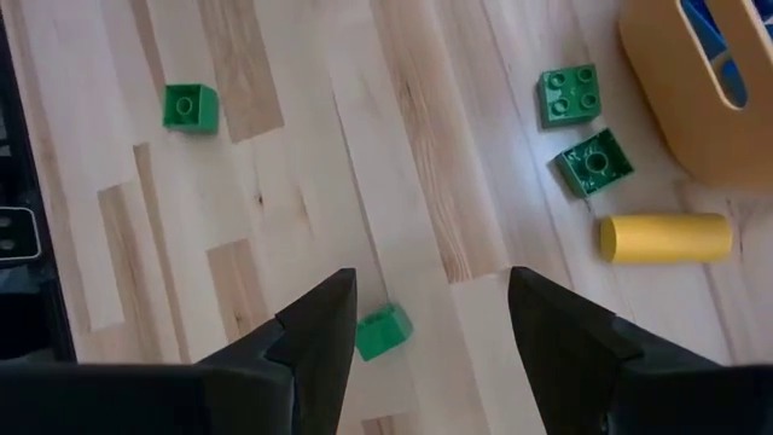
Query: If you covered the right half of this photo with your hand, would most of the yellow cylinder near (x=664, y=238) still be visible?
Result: No
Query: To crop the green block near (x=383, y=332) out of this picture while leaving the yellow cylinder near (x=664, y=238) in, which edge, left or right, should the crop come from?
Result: Left
